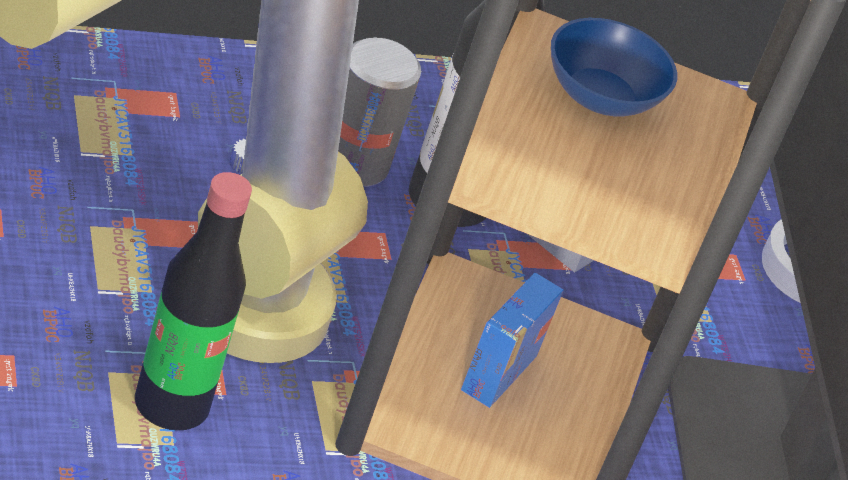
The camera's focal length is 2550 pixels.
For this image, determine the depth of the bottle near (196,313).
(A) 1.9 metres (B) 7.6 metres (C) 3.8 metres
A
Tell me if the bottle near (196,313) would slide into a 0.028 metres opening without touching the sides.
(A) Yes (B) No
B
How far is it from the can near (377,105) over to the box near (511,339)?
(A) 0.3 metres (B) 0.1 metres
A
